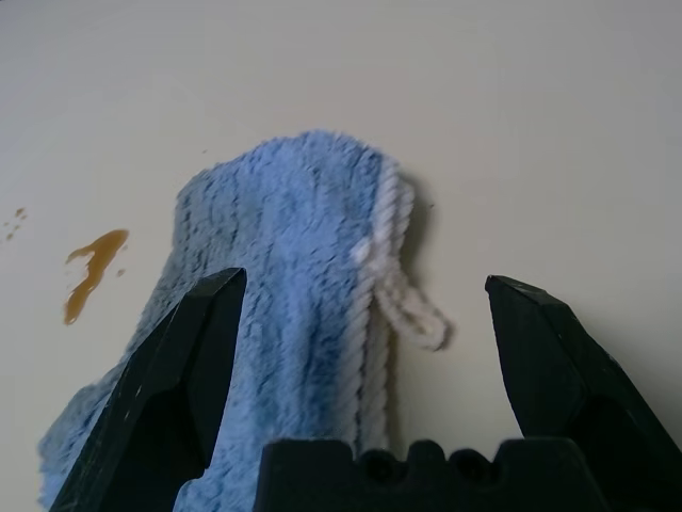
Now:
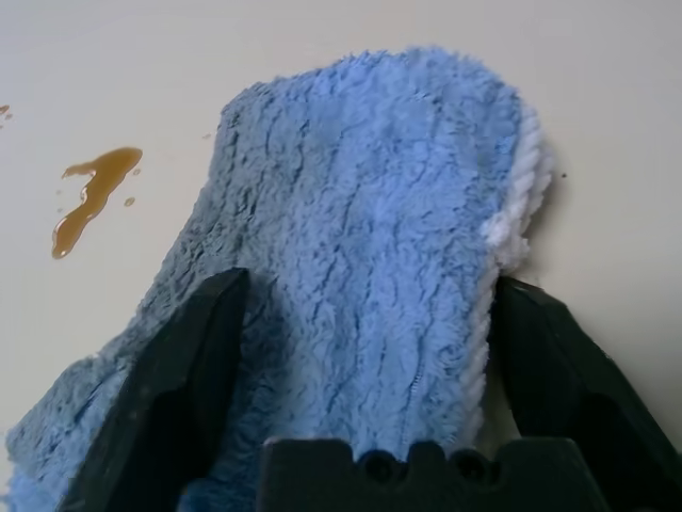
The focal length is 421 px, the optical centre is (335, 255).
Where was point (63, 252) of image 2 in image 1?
[72, 319]
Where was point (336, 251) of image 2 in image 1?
[261, 286]
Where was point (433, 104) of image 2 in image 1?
[314, 173]
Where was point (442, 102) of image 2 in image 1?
[320, 171]
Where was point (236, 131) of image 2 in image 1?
[188, 210]
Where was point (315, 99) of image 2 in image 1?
[241, 179]
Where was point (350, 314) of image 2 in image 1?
[273, 328]
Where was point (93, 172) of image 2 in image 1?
[92, 252]
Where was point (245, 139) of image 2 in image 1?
[195, 214]
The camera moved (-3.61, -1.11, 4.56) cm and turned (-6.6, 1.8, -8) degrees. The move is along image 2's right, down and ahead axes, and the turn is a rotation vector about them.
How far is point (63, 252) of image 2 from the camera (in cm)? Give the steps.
Same point in image 1: (72, 319)
Lens distortion: small
Corrected for the turn = (72, 319) rotated by (6.6, -1.8, 8) degrees = (52, 232)
Parallax in y = 232 - 252 = -20 px
Pixels from centre = 232 - 255 = -23 px
Depth = (focal length * move down - pixels from centre * move ahead) / parallax = (421 * (-1.11) - (-23) * 4.56) / (-20) = (-467.31 - (-104.88)) / (-20) = -362.43 / (-20) = 18.1 cm
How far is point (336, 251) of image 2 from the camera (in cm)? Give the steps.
Same point in image 1: (261, 286)
Lens distortion: small
Corrected for the turn = (261, 286) rotated by (6.6, -1.8, 8) degrees = (247, 226)
Parallax in x = 247 - 336 = -89 px
Pixels from centre = 247 - 335 = -88 px
Depth = (focal length * move right - pixels from centre * move ahead) / parallax = (421 * (-3.61) - (-88) * 4.56) / (-89) = (-1519.81 - (-401.28)) / (-89) = -1118.53 / (-89) = 12.6 cm
